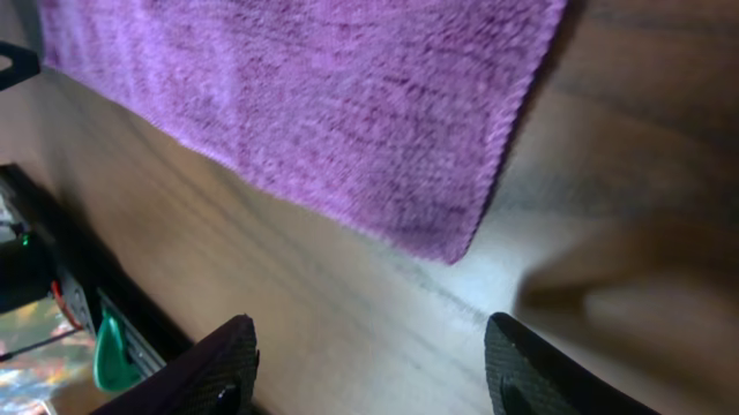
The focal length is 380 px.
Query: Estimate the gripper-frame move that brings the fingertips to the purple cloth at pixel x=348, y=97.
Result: left by 0.5 cm, up by 5.5 cm, forward by 3.9 cm
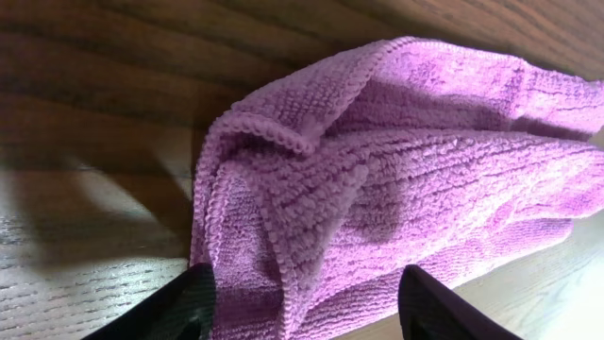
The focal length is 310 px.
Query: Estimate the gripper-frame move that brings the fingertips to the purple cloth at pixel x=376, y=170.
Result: right by 2.2 cm, up by 3.2 cm, forward by 1.1 cm
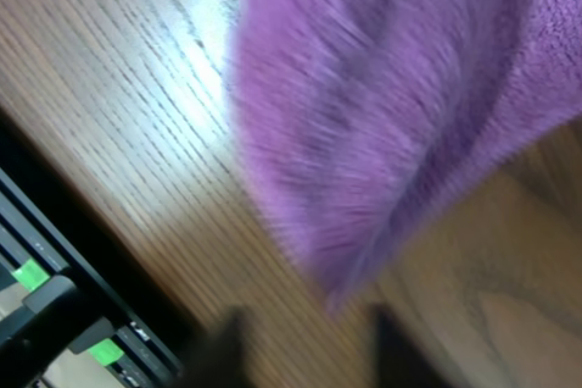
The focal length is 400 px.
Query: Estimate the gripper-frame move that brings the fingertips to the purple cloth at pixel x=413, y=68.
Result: right by 4.0 cm, up by 5.1 cm, forward by 7.7 cm
